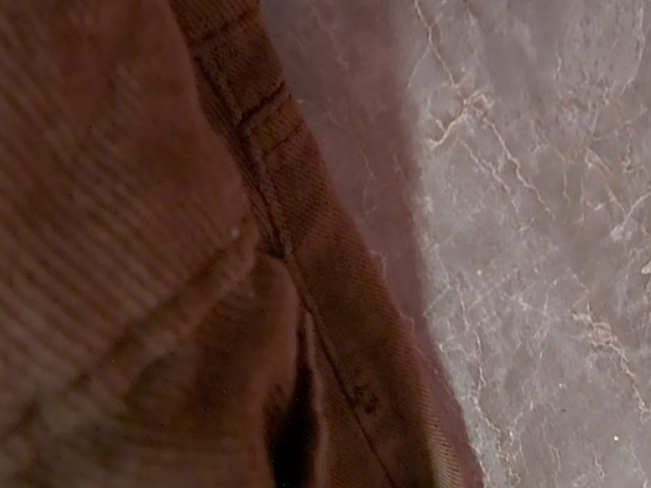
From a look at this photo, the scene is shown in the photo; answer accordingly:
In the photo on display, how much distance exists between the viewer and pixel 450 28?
165 mm

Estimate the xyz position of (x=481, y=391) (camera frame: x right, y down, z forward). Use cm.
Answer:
(5.6, 5.0, 23.1)

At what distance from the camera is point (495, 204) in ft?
0.646

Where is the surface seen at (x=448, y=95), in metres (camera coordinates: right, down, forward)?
(0.036, -0.043, 0.173)

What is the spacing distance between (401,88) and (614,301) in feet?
0.424

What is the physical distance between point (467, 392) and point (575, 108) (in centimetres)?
10.3

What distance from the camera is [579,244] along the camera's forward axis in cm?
22.0

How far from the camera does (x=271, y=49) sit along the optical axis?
0.141 metres

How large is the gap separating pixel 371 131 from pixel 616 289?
126mm

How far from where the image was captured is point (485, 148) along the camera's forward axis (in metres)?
0.186

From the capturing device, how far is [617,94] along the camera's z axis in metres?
0.199

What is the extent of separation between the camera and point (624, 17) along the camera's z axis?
7.38 inches

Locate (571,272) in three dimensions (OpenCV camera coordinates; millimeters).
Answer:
(87, 8, 224)

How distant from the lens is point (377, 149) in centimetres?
17.1

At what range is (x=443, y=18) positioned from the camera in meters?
0.163

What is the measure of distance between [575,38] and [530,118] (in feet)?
0.087
